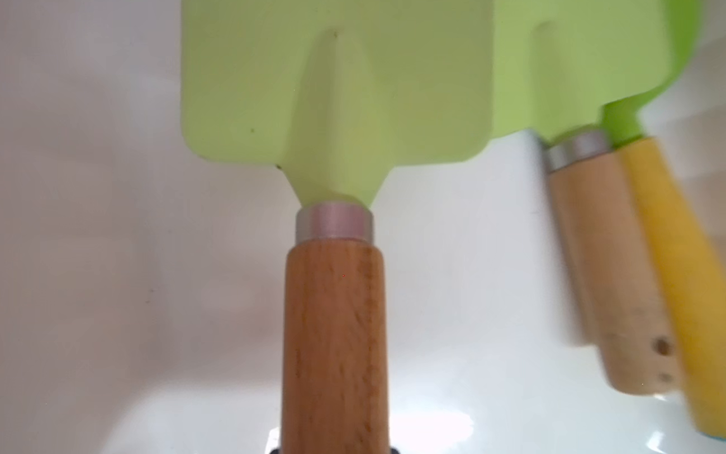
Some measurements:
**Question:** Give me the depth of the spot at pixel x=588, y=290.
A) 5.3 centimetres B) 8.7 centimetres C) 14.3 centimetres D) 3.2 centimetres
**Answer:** C)

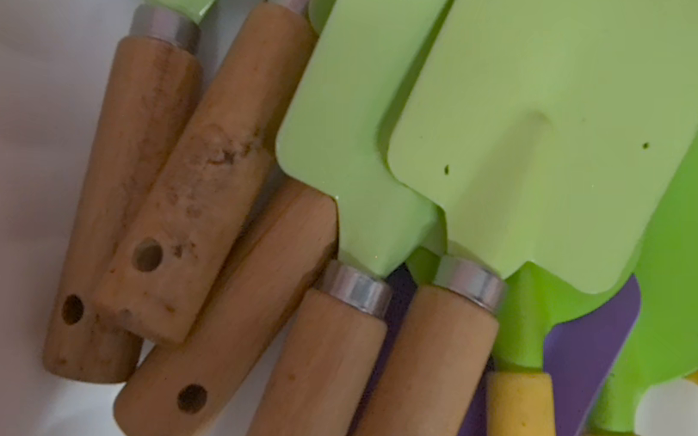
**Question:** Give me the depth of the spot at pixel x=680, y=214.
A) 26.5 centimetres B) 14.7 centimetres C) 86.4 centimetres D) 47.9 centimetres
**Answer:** B)

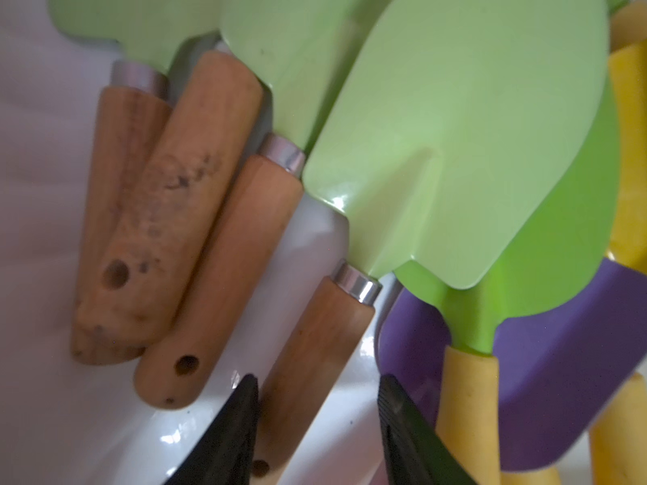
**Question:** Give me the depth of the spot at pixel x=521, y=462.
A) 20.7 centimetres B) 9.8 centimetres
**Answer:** B)

